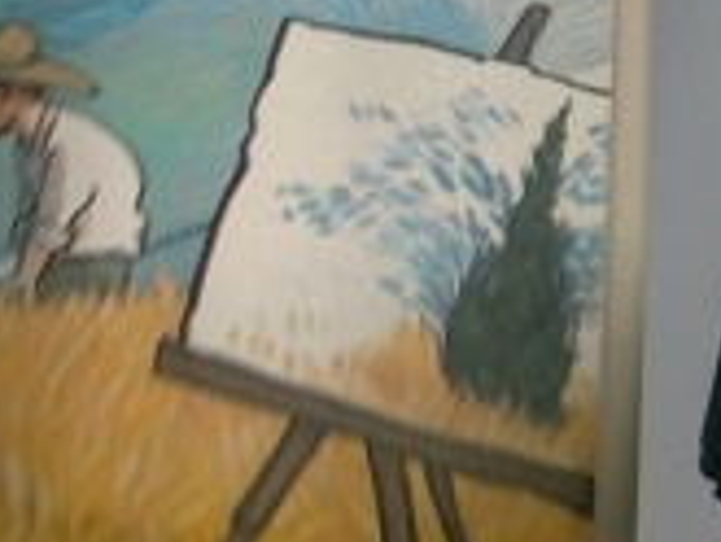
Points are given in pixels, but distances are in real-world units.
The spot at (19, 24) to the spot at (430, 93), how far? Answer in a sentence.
It's about 4.7 cm.

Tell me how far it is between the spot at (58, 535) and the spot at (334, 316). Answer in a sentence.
I get 3.6 cm.

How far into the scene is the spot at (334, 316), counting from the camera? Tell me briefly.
Roughly 10.1 cm from the viewpoint.

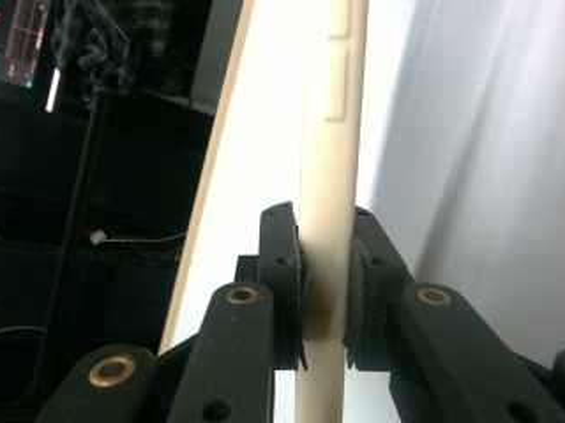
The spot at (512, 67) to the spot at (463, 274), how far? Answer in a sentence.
It's about 8.5 cm.

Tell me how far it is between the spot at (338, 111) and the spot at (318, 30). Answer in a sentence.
I get 1.7 cm.

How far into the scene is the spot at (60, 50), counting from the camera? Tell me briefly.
Roughly 85.8 cm from the viewpoint.

